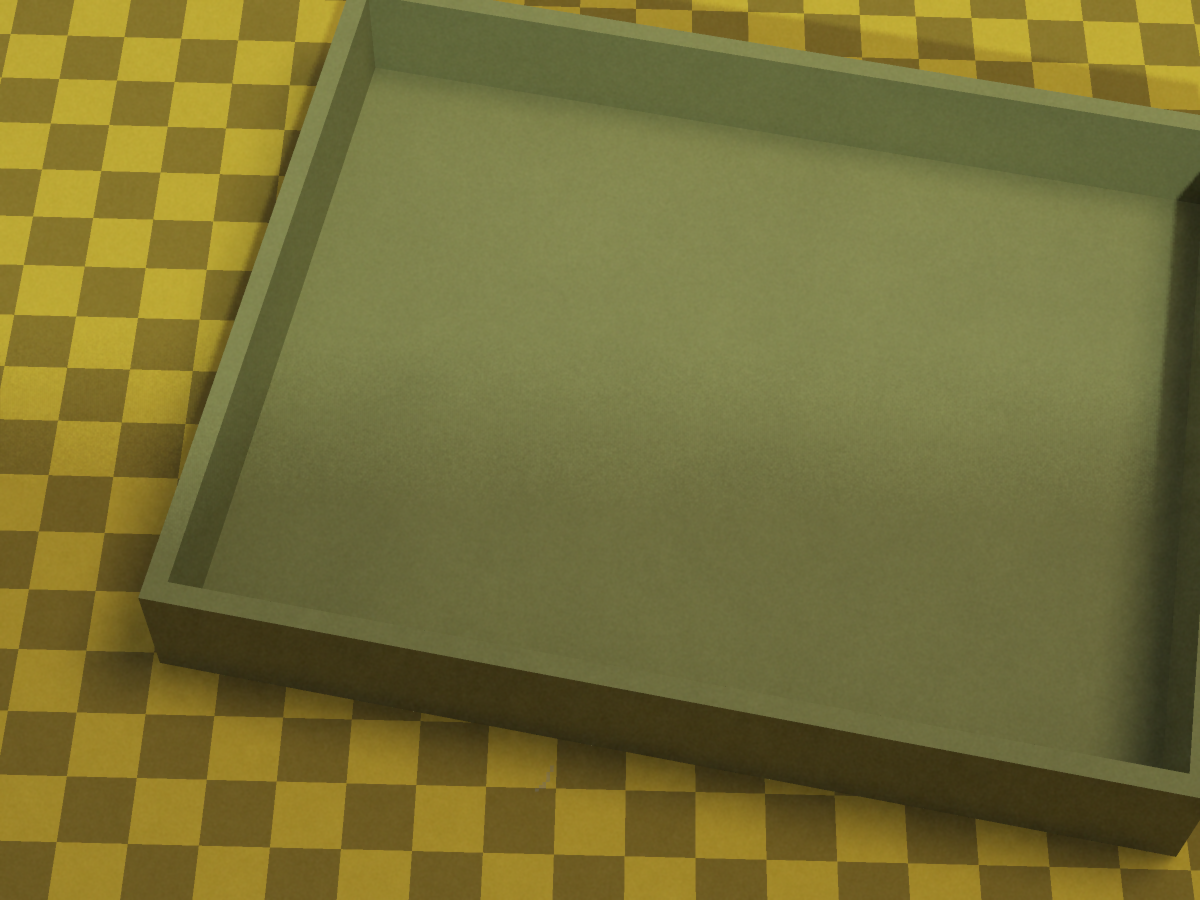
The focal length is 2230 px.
| the spot at <406, 598> camera depth (cm) | 41.6 |
| camera depth of the spot at <1178, 303> (cm) | 45.5 |
| the spot at <650, 472> z distance from camera (cm) | 43.2 |
| depth to the spot at <850, 500> (cm) | 42.9 |
